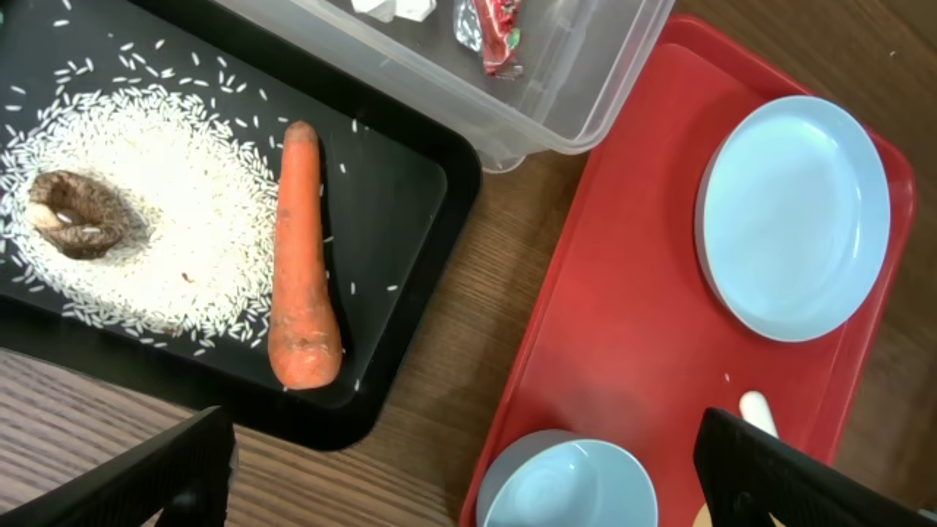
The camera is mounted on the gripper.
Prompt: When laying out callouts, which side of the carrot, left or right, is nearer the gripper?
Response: right

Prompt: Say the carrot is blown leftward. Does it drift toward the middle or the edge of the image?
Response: the edge

